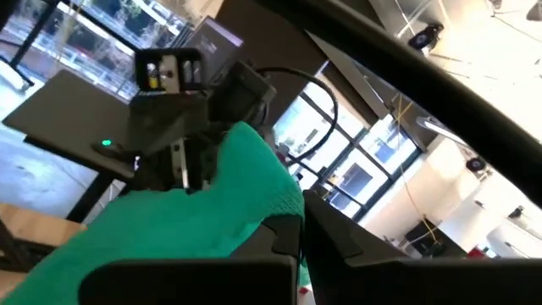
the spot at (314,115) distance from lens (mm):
3889
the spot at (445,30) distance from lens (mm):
2752
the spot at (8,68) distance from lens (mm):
2370
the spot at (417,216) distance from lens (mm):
4415
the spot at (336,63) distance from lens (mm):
3512
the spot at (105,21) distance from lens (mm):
2608
